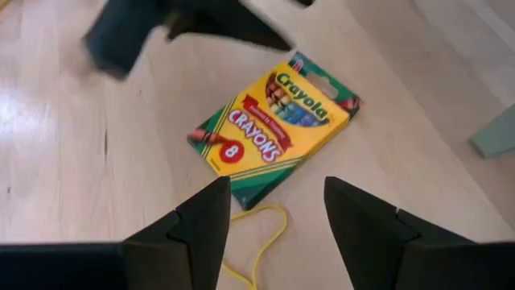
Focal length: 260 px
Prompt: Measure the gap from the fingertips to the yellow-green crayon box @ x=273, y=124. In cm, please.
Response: About 8.7 centimeters.

